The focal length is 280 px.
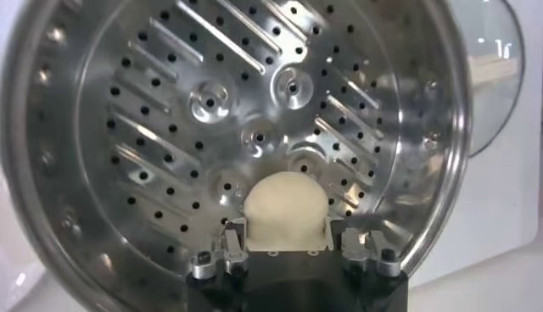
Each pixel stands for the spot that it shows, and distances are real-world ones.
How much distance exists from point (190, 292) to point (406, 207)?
0.20 meters

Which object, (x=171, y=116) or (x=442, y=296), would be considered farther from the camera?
(x=442, y=296)

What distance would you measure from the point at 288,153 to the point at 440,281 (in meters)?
0.46

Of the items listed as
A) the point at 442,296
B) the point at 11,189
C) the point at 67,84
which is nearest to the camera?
the point at 11,189

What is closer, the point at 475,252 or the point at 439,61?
the point at 439,61

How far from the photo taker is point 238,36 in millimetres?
224

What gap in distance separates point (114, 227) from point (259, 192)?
11.8cm

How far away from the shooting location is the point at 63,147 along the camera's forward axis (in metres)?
0.19

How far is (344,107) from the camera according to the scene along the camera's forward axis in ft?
0.85

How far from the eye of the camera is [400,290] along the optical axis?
13.6cm

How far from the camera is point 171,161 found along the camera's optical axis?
23.1 centimetres

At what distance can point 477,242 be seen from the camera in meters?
0.53

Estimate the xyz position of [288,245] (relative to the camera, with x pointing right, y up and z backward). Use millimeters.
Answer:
(11, -66, -220)

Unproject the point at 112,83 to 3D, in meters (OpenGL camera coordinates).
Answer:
(-0.120, 0.058, -0.207)

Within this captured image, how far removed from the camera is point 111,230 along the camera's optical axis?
21.7 cm

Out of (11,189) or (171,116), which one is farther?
(171,116)

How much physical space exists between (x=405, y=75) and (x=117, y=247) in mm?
280

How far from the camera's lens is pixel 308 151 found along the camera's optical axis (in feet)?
0.85

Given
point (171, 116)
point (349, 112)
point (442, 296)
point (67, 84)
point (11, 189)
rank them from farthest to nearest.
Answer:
point (442, 296)
point (349, 112)
point (171, 116)
point (67, 84)
point (11, 189)

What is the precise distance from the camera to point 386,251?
153 millimetres

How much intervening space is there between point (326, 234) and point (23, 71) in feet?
0.68

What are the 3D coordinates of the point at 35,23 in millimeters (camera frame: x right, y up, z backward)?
(-116, 67, -135)

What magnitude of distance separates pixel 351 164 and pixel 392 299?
0.16m
